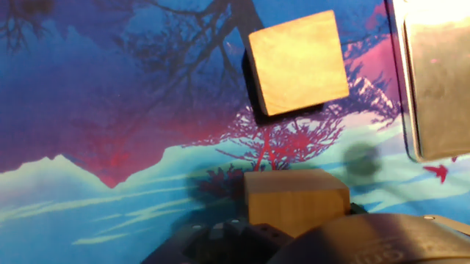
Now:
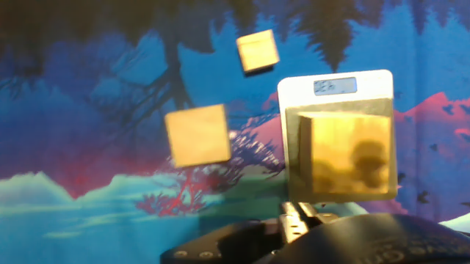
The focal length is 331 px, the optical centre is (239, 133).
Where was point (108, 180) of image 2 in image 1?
[157, 155]
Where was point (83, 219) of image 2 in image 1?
[126, 214]
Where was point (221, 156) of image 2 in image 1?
[337, 92]
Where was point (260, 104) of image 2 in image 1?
[363, 22]
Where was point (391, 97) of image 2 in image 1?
out of view
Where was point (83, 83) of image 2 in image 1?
[109, 20]
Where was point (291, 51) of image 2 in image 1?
out of view
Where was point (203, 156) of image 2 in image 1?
[310, 93]
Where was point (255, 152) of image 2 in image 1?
[359, 93]
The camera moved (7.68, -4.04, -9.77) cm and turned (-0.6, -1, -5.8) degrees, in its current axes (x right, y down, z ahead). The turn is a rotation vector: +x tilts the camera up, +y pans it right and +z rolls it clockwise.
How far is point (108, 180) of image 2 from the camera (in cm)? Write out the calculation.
Same point in image 1: (157, 155)
Lens distortion: small
Corrected for the turn = (157, 155) rotated by (0.6, 1, 5.8) degrees = (162, 143)
Disparity in x = 162 - 108 = 54 px
Pixels from centre = 162 - 239 = -77 px
Depth = (focal length × move right - pixels from centre × move ahead) / disparity = (331 × 7.68 - (-77) × (-9.77)) / 54 = (2542.08 - 752.29) / 54 = 1789.79 / 54 = 33.1 cm
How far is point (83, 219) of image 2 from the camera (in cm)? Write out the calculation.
Same point in image 1: (126, 214)
Lens distortion: small
Corrected for the turn = (126, 214) rotated by (0.6, 1, 5.8) degrees = (125, 198)
Disparity in x = 125 - 83 = 42 px
Pixels from centre = 125 - 239 = -114 px
Depth = (focal length × move right - pixels from centre × move ahead) / disparity = (331 × 7.68 - (-114) × (-9.77)) / 42 = (2542.08 - 1113.78) / 42 = 1428.3 / 42 = 34.0 cm
